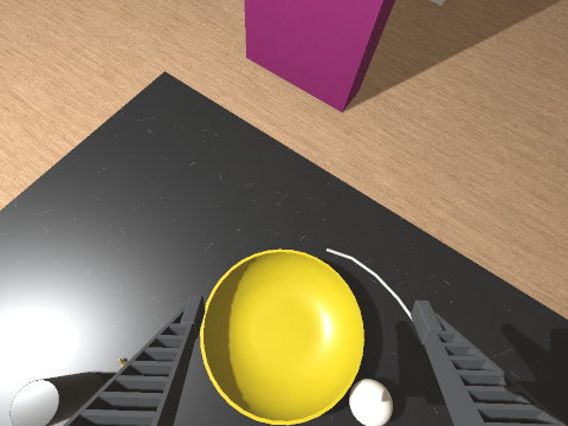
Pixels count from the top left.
the ball at [370, 402] depth (m): 0.286
the bowl at [282, 336] depth (m): 0.334
pixel [547, 232] depth (m): 1.398
pixel [246, 379] depth (m): 0.308
the cylinder at [53, 399] depth (m): 0.236
pixel [244, 368] depth (m): 0.315
depth order pixel [176, 197] vs pixel [27, 10] - farther: pixel [27, 10]
camera-to-pixel [529, 354] distance (m): 0.352
